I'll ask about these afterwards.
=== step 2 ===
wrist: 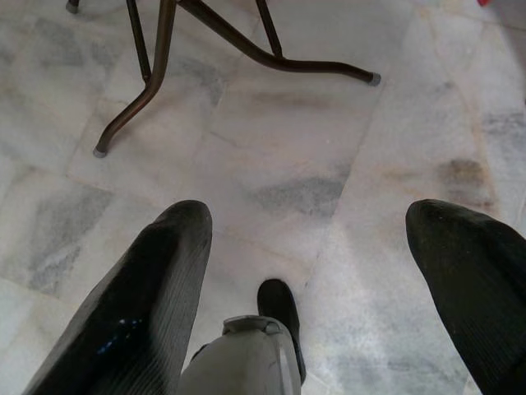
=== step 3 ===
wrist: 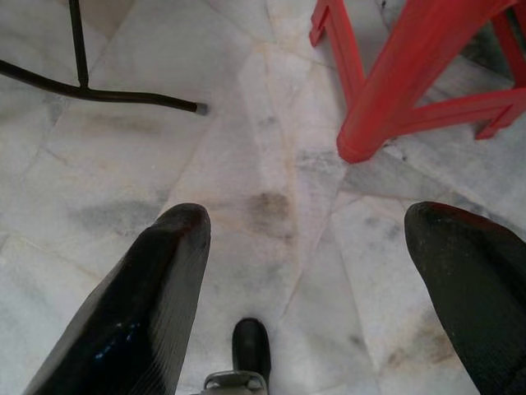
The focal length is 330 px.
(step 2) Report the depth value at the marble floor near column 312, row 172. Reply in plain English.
It's about 69.2 cm away.
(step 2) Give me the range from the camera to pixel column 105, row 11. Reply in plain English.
The camera is 86.4 cm from pixel column 105, row 11.
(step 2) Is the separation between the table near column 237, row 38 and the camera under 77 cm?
Yes
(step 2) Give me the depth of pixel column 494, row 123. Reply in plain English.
Approximately 67.8 cm.
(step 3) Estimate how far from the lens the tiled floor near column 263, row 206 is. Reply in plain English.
70.2 cm.
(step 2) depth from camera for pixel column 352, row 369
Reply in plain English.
Approximately 61.0 cm.
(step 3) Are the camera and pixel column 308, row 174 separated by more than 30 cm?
Yes
